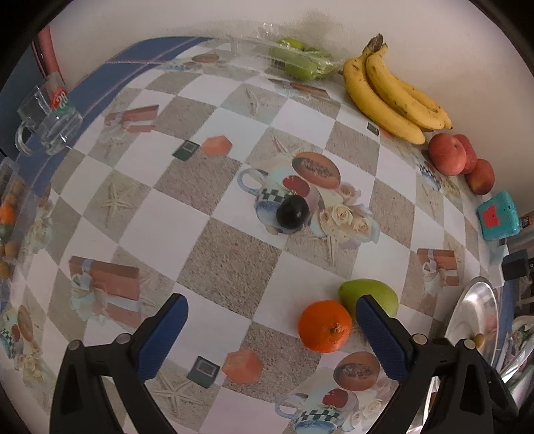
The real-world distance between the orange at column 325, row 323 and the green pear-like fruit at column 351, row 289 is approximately 3 cm.
